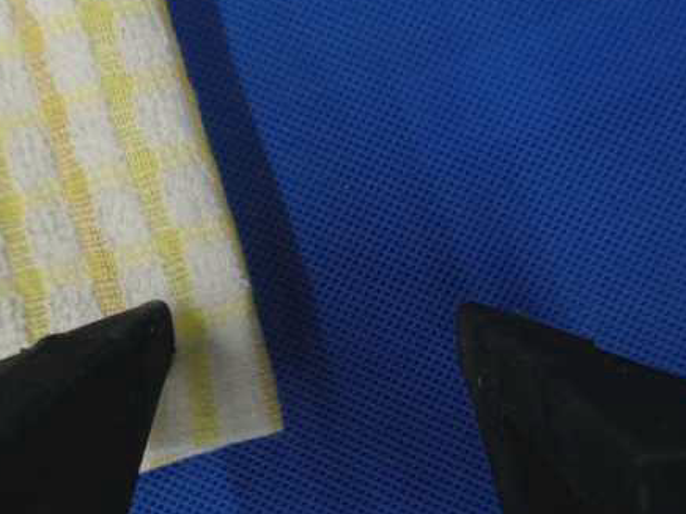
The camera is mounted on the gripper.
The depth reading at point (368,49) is 18 cm.
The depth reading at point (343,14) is 19 cm.
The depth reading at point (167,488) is 17 cm.
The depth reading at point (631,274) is 18 cm.
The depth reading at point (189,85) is 17 cm.
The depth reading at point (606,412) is 10 cm.
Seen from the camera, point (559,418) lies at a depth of 11 cm.
